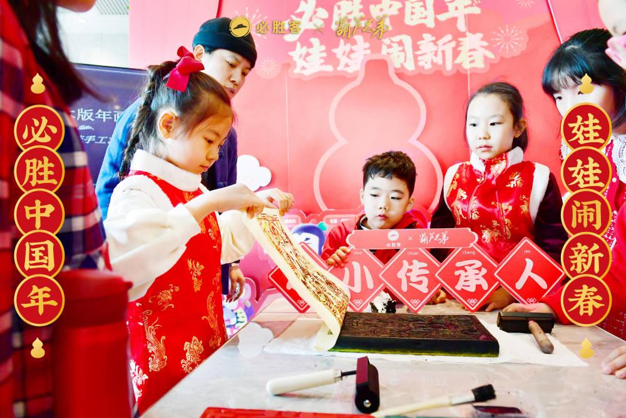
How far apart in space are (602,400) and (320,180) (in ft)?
3.52

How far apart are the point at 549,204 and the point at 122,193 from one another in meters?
1.30

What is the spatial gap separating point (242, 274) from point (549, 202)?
43.5 inches

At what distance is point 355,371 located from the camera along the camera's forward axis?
73 centimetres

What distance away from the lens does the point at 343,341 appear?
921 mm

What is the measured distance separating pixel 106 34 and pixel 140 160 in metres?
0.31

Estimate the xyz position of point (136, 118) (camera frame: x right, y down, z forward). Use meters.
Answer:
(-0.45, -0.23, 1.05)

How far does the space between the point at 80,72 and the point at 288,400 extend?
2.00 ft

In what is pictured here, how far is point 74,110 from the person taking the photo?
22.7 inches

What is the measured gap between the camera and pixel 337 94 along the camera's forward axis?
1.53m

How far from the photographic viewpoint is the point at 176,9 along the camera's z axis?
56.9 inches

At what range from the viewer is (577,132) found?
89 centimetres

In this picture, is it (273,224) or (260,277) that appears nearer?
(273,224)

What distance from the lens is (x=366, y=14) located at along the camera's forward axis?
58.6 inches

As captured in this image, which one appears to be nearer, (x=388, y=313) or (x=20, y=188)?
(x=20, y=188)

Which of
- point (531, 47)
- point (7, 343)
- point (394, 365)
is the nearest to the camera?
point (7, 343)

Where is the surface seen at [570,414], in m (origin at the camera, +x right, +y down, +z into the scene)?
(0.40, 0.32, 0.63)

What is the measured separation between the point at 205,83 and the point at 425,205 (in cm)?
90

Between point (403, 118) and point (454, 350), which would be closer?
point (454, 350)

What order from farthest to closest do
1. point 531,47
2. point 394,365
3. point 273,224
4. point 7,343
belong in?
1. point 531,47
2. point 273,224
3. point 394,365
4. point 7,343

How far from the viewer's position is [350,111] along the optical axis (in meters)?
1.52

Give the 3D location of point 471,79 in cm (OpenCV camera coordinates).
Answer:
(57, -47, 147)

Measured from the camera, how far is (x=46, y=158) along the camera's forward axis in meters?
0.49
